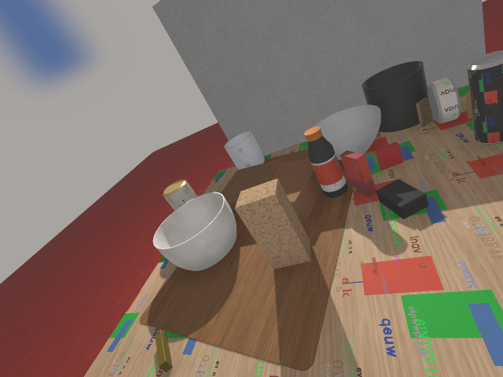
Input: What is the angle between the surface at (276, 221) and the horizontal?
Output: 90°
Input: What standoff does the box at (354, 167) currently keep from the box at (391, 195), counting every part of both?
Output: 2.1 cm
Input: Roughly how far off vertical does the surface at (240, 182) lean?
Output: 90°
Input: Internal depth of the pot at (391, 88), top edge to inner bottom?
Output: 10.5 cm
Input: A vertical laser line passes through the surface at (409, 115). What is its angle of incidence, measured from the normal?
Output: 90°
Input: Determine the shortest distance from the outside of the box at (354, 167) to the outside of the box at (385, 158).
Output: 3.4 cm
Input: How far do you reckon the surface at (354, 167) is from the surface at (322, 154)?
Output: 5.8 cm
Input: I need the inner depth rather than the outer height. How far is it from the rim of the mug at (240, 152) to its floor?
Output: 9.0 cm
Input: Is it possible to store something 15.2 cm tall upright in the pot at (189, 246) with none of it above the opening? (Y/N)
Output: N
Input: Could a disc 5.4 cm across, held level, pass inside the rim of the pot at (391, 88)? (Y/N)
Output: Y
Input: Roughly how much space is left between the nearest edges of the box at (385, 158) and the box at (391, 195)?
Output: 7.8 cm
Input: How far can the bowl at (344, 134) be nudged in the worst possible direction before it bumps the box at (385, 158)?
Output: 3.1 cm
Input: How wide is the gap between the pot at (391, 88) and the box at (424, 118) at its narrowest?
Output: 1.1 cm
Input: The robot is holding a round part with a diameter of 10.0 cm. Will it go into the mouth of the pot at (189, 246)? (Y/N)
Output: Y
